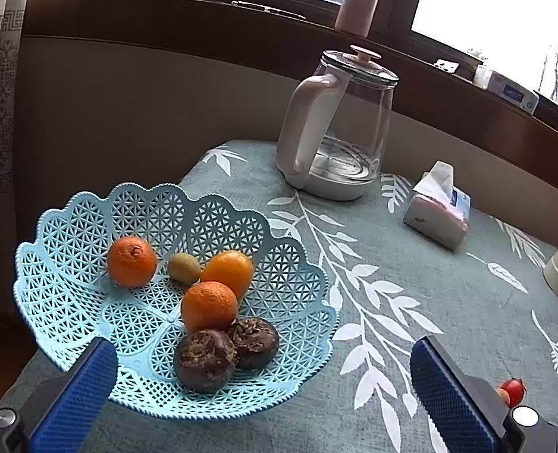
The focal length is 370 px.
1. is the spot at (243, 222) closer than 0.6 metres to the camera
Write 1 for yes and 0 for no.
1
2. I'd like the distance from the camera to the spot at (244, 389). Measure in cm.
The estimated depth of the spot at (244, 389) from the camera is 21.1 centimetres.
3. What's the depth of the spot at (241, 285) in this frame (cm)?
The depth of the spot at (241, 285) is 28.0 centimetres.
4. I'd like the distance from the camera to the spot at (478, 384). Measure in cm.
The spot at (478, 384) is at a depth of 8.2 centimetres.
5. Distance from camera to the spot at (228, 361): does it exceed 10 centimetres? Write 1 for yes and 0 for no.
1
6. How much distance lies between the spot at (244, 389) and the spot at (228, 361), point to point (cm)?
The segment joining the spot at (244, 389) and the spot at (228, 361) has a length of 2.3 centimetres.
